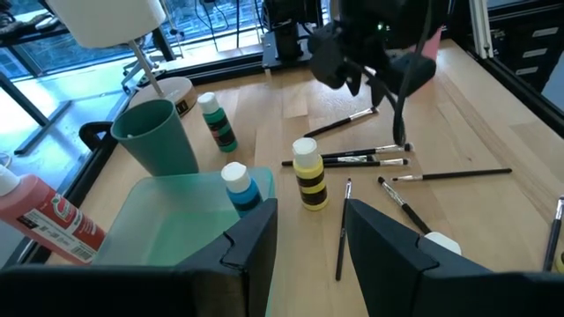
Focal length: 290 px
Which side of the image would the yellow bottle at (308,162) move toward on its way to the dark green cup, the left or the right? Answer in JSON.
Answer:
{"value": "left"}
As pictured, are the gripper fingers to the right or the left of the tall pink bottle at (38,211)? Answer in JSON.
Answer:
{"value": "right"}
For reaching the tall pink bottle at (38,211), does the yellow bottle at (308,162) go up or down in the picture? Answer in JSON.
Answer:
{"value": "down"}
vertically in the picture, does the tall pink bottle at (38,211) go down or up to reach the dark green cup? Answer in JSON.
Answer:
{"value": "up"}
